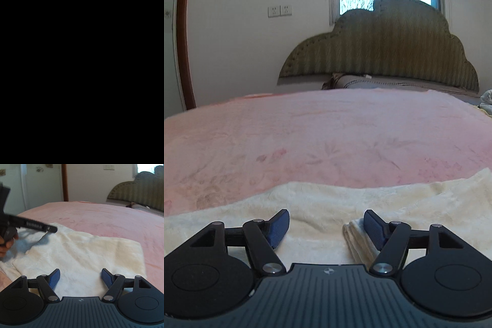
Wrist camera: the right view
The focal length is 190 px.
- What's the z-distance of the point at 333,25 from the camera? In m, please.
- About 1.214 m.
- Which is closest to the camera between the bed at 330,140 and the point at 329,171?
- The point at 329,171 sits closer.
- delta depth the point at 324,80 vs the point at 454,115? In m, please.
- The point at 324,80 is farther by 0.904 m.
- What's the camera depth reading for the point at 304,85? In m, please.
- Somewhere near 1.415 m.
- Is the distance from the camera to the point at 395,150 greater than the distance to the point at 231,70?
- no
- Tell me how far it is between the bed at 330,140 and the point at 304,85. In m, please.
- Just about 1.241 m.
